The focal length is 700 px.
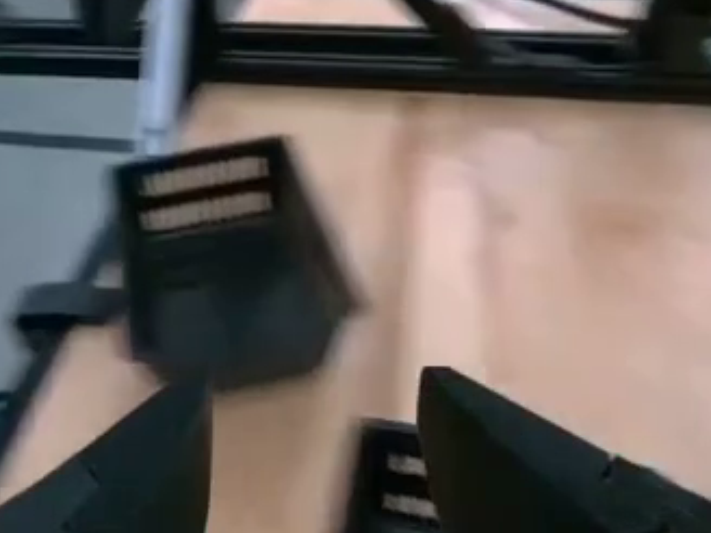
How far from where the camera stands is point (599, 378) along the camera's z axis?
0.36 m

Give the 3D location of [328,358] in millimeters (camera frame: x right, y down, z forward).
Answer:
(-15, 46, 353)

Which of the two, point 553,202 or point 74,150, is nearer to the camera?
point 553,202

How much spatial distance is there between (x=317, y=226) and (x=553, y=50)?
30.5 cm

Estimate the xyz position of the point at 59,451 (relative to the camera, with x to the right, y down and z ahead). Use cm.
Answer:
(-14.2, 8.9, 32.1)

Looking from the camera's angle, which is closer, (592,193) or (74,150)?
(592,193)

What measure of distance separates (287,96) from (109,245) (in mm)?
205

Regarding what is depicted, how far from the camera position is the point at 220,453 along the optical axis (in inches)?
12.78

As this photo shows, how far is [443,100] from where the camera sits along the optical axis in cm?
55.0

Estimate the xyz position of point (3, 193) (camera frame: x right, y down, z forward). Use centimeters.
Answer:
(-93.2, -19.4, 175.9)

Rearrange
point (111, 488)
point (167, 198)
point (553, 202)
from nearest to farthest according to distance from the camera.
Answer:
point (111, 488) < point (167, 198) < point (553, 202)

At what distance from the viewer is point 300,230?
1.291ft

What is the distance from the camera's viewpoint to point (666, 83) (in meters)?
0.54

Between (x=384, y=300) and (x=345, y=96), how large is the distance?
0.22 meters

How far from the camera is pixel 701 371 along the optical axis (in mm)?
369

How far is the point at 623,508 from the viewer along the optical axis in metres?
0.07

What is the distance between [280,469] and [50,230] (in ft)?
4.96

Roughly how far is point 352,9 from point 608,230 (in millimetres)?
321

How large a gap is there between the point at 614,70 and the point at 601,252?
0.18m

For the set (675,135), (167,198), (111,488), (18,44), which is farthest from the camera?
(18,44)

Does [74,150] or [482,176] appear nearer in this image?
[482,176]

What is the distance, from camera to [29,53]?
587 mm

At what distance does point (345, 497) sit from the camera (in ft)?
0.86
